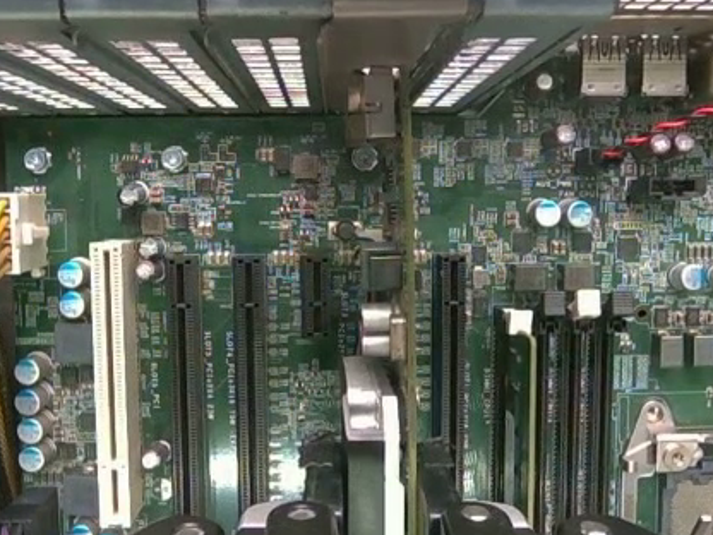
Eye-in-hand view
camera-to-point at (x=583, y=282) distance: 21 centimetres.
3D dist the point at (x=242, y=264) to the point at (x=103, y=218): 5 centimetres.
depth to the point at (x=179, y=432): 21 centimetres.
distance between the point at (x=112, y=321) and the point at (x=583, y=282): 14 centimetres.
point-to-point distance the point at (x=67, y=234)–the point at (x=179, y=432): 7 centimetres.
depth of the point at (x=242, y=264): 21 centimetres.
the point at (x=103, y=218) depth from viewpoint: 21 centimetres.
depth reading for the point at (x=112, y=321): 20 centimetres.
